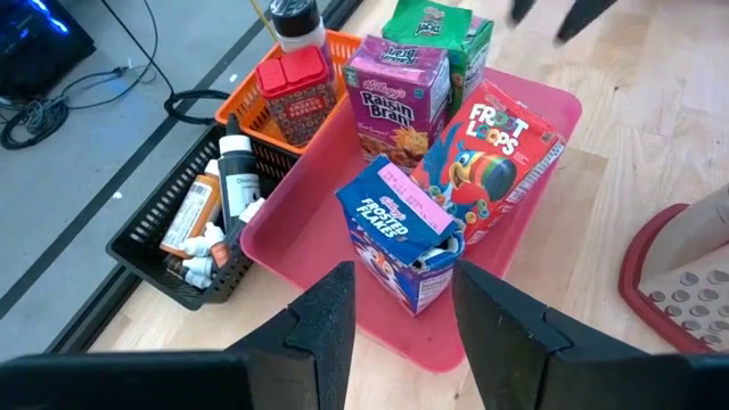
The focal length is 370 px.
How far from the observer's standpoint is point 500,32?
446mm

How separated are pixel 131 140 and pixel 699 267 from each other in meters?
1.860

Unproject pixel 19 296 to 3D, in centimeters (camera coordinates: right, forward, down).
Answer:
(-123.5, 129.8, 31.3)

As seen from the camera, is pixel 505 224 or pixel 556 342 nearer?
pixel 556 342

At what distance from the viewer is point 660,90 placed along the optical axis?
377mm

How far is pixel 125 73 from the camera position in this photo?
1.816m

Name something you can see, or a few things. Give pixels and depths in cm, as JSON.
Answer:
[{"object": "red carton", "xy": [496, 161], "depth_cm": 27.2}, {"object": "pink-purple carton", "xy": [399, 96], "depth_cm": 27.5}, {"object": "blue carton", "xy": [404, 232], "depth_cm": 21.2}, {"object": "orange basket", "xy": [253, 113], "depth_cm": 39.5}, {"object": "green carton", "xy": [433, 29], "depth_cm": 28.4}]

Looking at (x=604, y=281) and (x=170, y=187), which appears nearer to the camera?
(x=604, y=281)

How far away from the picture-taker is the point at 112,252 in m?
0.306

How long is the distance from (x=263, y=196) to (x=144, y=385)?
1.114ft

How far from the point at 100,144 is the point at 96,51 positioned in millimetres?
690

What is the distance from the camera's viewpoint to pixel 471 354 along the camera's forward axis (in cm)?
9.1

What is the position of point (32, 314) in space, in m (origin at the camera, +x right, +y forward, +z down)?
(-1.152, 1.256, 0.365)

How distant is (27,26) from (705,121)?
2.474 m

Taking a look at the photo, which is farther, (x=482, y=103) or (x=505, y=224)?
(x=505, y=224)

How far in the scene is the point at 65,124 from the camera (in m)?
1.701

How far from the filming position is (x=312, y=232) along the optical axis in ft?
1.148

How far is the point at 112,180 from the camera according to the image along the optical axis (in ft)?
4.900
